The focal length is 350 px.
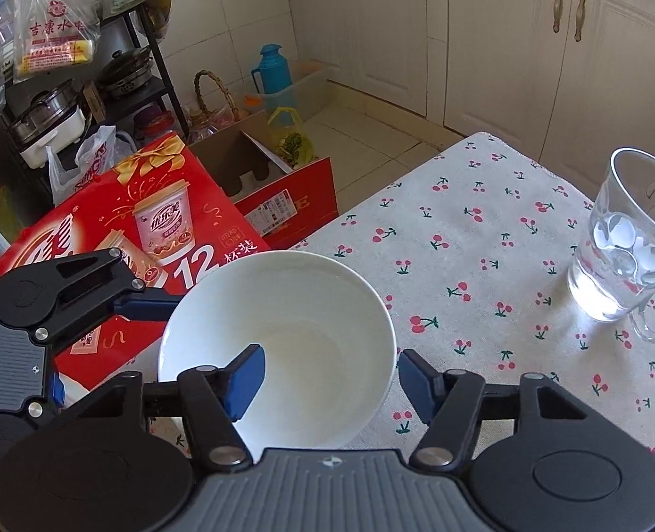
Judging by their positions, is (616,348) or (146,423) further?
(616,348)

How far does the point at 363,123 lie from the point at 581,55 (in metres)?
0.953

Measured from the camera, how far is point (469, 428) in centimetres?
6.5

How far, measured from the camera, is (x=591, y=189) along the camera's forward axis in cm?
78.4

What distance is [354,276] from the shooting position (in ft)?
0.512

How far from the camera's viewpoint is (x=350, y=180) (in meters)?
1.189

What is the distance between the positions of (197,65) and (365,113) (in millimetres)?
765

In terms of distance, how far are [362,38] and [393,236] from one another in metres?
1.252

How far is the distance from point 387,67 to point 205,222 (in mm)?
1155

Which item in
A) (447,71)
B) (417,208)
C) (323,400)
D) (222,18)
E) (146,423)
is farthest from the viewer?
(222,18)

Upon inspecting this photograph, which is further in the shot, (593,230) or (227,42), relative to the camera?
(227,42)

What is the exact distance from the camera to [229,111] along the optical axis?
119.1 cm

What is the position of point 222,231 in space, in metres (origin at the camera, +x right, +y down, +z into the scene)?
(-0.098, -0.032, 0.318)

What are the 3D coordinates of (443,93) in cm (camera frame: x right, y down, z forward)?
(39.1, -58.9, 104.6)

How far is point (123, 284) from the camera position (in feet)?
0.554

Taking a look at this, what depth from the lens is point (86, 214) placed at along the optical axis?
1.246 feet

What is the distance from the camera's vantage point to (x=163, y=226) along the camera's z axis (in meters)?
0.338
